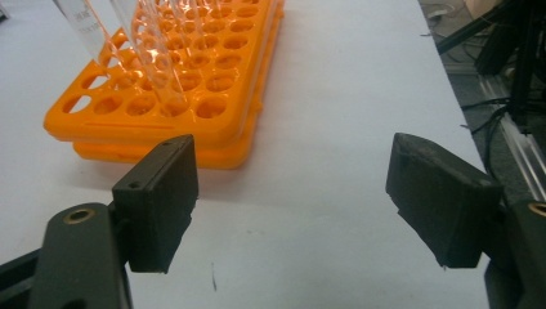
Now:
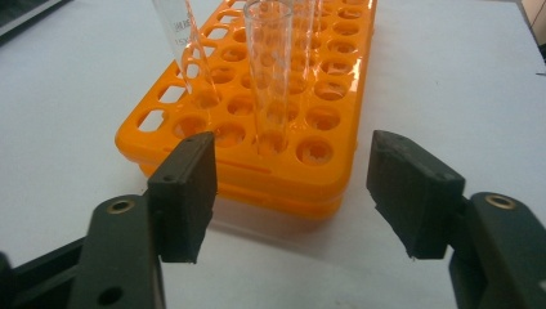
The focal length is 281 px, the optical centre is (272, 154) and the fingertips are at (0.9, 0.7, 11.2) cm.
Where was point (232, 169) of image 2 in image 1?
[142, 130]
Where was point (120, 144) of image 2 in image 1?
[48, 127]
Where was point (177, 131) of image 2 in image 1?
[98, 110]
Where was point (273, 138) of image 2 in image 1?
[176, 102]
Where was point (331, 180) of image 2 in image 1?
[224, 125]
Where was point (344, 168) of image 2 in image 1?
[234, 115]
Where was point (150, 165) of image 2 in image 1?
[78, 141]
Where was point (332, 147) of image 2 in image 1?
[227, 102]
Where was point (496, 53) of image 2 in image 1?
[390, 23]
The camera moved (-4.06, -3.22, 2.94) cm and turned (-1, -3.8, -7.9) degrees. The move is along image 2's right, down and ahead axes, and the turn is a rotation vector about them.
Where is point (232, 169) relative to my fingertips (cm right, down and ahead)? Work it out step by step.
Same point in image 1: (142, 130)
Lens distortion: small
Corrected for the turn = (142, 130) rotated by (1, 3.8, 7.9) degrees = (168, 110)
Shift in x = 168 − 232 = -64 px
Pixels from centre = 168 − 272 = -104 px
Depth = (focal length × move right − pixels from centre × move ahead) ÷ shift = (281 × (-4.06) − (-104) × 2.94) ÷ (-64) = (-1140.86 − (-305.76)) ÷ (-64) = -835.1 ÷ (-64) = 13.0 cm
Right of the camera = (x − centre x) × depth ÷ focal length = (232 − 272) × 13.0 ÷ 281 = -1.9 cm
Down from the camera = (y − centre y) × depth ÷ focal length = (169 − 154) × 13.0 ÷ 281 = 0.7 cm
Offset = (right, down, depth) − fingertips = (-1.9, 0.7, 13.0) − (0.9, 0.7, 11.2) = (-2.8, 0.0, 1.8) cm
Between the fingers? no
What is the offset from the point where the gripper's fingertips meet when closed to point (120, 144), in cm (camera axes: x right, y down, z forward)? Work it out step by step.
Same point in image 1: (48, 127)
Lens distortion: small
Corrected for the turn = (48, 127) rotated by (1, 3.8, 7.9) degrees = (82, 96)
Shift in y = 96 − 144 = -48 px
Pixels from centre = 96 − 154 = -58 px
Depth = (focal length × move down − pixels from centre × move ahead) ÷ shift = (281 × (-3.22) − (-58) × 2.94) ÷ (-48) = (-904.82 − (-170.52)) ÷ (-48) = -734.3 ÷ (-48) = 15.3 cm
Right of the camera = (x − centre x) × depth ÷ focal length = (120 − 272) × 15.3 ÷ 281 = -8.3 cm
Down from the camera = (y − centre y) × depth ÷ focal length = (144 − 154) × 15.3 ÷ 281 = -0.5 cm
Offset = (right, down, depth) − fingertips = (-8.3, -0.5, 15.3) − (0.9, 0.7, 11.2) = (-9.2, -1.2, 4.1) cm
Between the fingers? no
